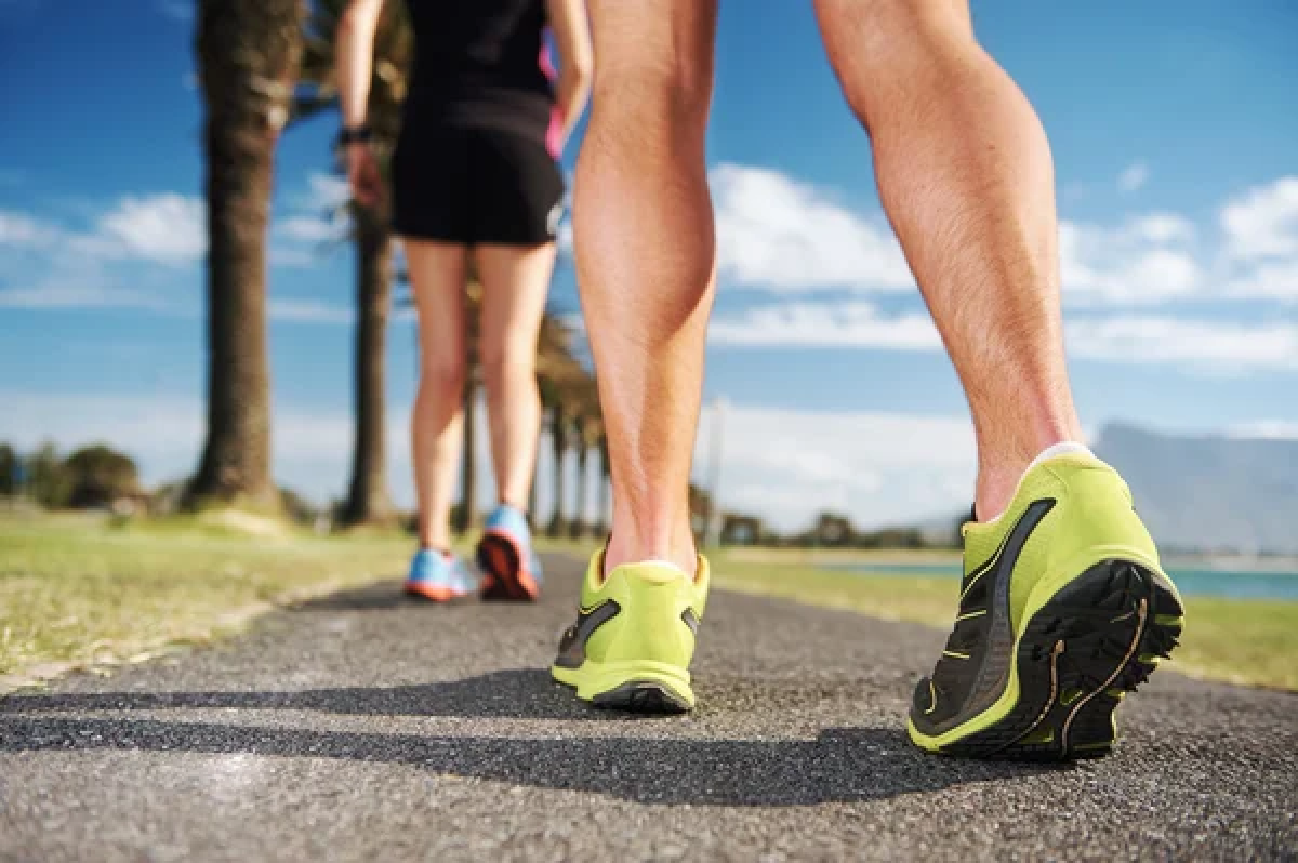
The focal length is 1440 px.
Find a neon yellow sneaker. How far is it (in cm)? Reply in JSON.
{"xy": [1050, 621], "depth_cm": 92.4}
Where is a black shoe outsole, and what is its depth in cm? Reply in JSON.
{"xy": [1082, 665], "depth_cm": 92.6}
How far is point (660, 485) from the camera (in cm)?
109.9
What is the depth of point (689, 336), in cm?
112.1
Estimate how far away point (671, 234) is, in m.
1.116
